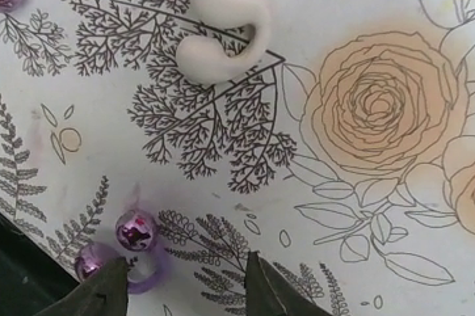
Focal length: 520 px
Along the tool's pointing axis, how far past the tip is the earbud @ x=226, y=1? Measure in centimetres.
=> Approximately 3.4 centimetres
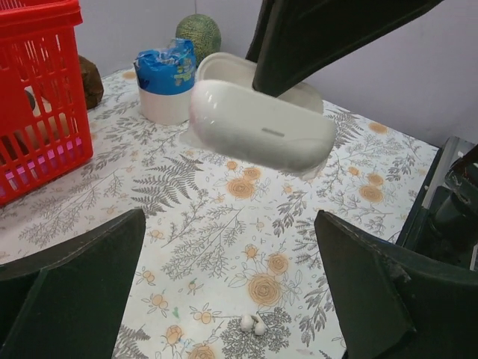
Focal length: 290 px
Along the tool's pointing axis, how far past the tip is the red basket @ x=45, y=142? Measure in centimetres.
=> Approximately 22.7 centimetres
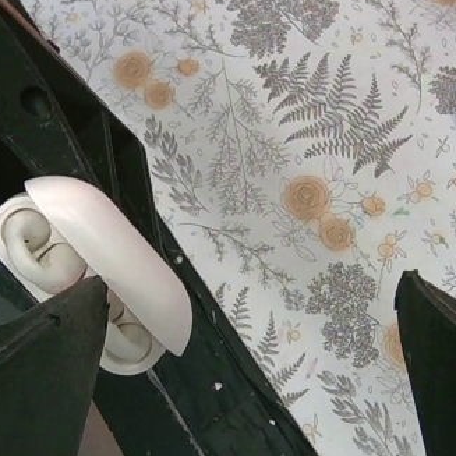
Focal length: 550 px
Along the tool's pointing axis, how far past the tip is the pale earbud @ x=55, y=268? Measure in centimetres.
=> Approximately 1.3 centimetres
